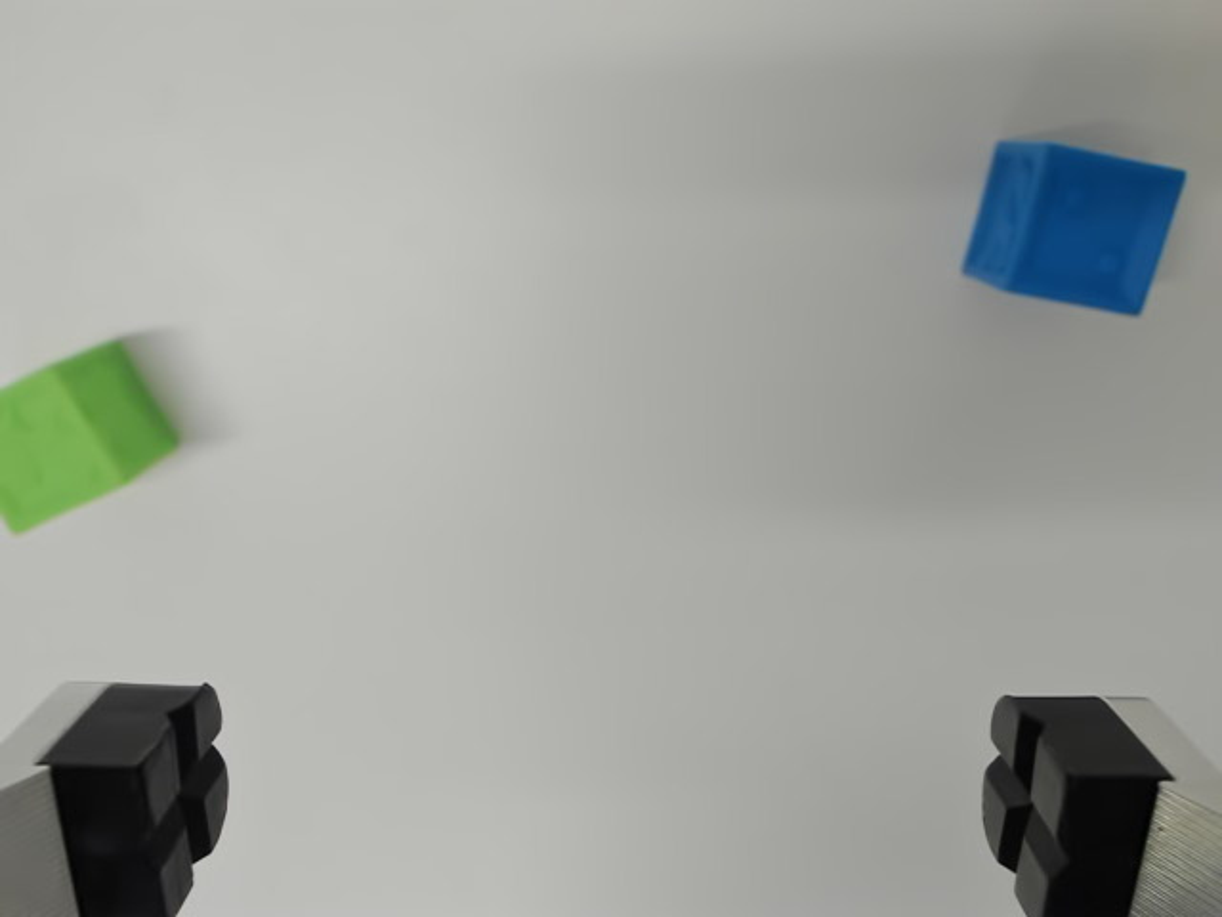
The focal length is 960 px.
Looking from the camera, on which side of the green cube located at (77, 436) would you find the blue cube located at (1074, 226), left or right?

right

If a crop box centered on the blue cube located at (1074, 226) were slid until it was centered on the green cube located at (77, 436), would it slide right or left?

left

